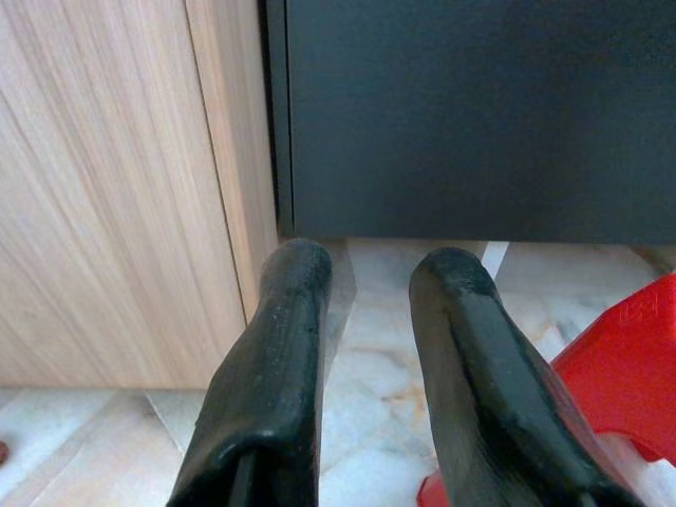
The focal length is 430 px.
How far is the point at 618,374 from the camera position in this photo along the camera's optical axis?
0.252 meters

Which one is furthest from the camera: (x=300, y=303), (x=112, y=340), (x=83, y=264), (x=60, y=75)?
(x=112, y=340)

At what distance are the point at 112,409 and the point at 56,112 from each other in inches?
20.00

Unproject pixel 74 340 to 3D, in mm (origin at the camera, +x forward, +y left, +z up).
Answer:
(503, 312, -102)

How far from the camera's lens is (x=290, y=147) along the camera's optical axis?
51.4cm

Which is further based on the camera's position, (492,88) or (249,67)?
(492,88)

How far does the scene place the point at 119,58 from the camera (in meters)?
0.280

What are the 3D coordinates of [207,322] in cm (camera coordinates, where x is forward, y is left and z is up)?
(47.4, 14.6, -7.6)

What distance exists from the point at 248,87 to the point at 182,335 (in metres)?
0.283

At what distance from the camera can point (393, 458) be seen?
62.0 cm

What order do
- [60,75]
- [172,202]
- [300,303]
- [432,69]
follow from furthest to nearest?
[432,69], [172,202], [60,75], [300,303]

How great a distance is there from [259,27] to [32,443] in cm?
64.0

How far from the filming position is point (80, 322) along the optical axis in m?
0.478

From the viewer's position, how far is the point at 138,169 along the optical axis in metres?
0.338

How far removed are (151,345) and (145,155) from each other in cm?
26.7

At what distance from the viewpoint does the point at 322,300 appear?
0.289 ft

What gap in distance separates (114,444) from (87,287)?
30.7 centimetres

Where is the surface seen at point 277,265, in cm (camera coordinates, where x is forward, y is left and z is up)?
(9.4, 1.4, -0.3)

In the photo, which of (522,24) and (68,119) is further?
(522,24)

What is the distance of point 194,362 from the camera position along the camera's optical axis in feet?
1.748

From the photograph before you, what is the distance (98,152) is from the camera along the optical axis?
0.328 metres

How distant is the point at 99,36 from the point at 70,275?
0.249 meters

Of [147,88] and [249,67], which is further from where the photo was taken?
[249,67]
